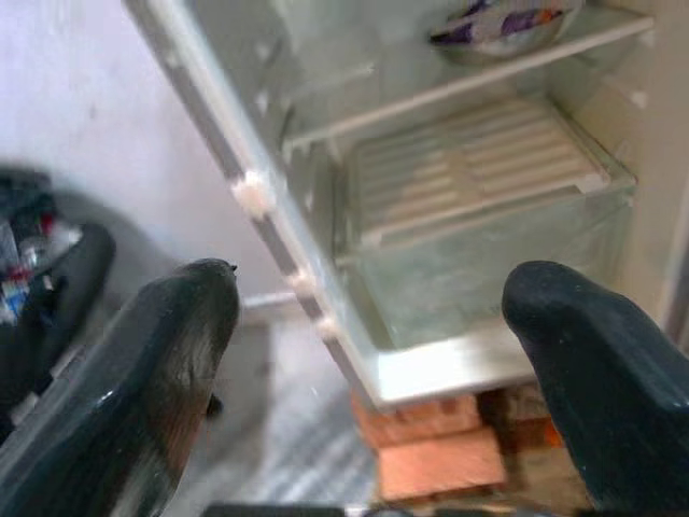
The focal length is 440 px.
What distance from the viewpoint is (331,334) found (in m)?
0.55

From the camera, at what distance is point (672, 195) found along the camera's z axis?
459mm

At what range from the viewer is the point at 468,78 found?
447mm

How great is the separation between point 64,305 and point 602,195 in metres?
0.87

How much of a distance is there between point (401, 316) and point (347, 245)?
15.7cm

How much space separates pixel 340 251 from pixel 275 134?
0.603 ft

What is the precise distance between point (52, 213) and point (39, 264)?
0.12 meters

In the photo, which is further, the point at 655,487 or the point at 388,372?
the point at 388,372

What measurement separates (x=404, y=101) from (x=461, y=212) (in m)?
0.16

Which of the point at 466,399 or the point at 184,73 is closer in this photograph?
the point at 184,73

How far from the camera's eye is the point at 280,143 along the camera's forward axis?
1.584 ft

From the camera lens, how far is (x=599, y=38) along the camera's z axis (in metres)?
0.42

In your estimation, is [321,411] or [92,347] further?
[321,411]

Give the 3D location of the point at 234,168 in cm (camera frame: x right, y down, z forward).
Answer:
(-10.2, -7.9, 39.6)

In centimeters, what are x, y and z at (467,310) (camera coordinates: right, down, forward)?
(18.3, 8.3, 67.7)

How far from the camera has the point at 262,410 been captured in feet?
3.31

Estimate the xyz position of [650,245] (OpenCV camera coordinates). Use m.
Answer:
(0.362, -0.014, 0.526)

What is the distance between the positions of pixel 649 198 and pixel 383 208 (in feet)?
1.02

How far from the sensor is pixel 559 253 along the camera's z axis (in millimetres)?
599

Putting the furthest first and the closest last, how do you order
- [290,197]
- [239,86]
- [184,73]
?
[290,197] > [239,86] > [184,73]

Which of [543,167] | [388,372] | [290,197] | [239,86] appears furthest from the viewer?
[388,372]

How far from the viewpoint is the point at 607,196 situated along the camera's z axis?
1.740ft

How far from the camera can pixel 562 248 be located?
59.2cm
